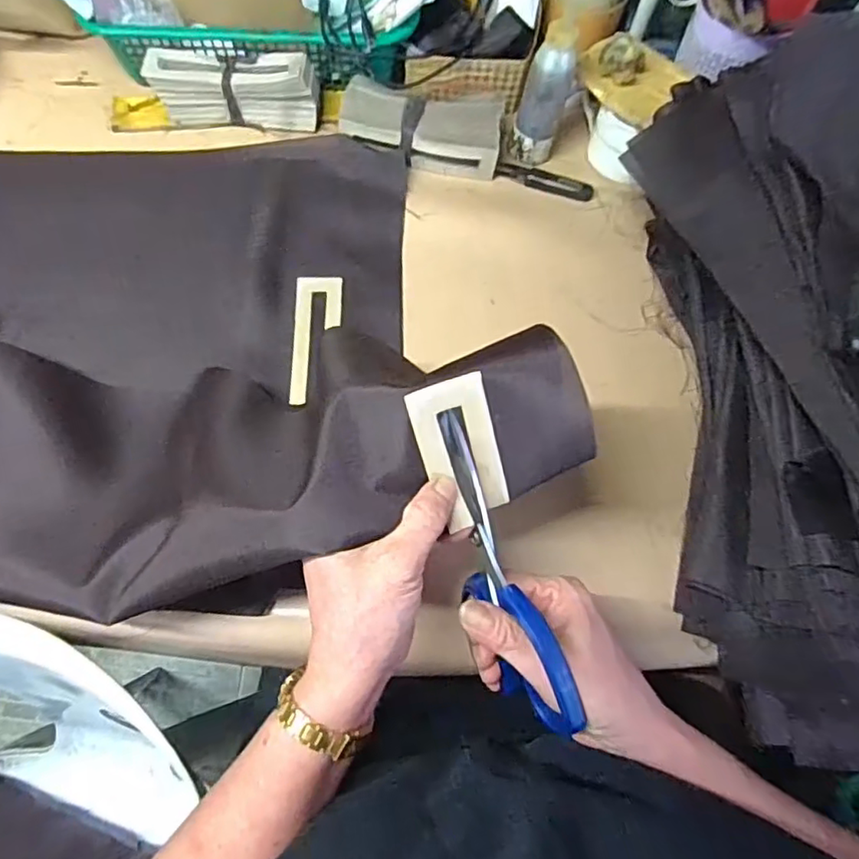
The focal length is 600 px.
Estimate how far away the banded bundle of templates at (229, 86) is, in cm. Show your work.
Edge pixels: (145, 83), (319, 89)
Physical size: about 18.3 cm
Apparent size = sqrt((319 - 145)^2 + (89 - 83)^2) = 174 px
Depth = focal length * physical size / apparent size = 600 * 18.3 / 174 = 63.1 cm
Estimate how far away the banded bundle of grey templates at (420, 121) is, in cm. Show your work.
Edge pixels: (339, 115), (501, 141)
Physical size: about 16.5 cm
Apparent size = sqrt((501 - 339)^2 + (141 - 115)^2) = 164 px
Depth = focal length * physical size / apparent size = 600 * 16.5 / 164 = 60.4 cm
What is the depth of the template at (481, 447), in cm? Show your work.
Edge pixels: (425, 386), (467, 533)
Physical size: about 8.2 cm
Apparent size = sqrt((467 - 425)^2 + (533 - 386)^2) = 153 px
Depth = focal length * physical size / apparent size = 600 * 8.2 / 153 = 32.2 cm
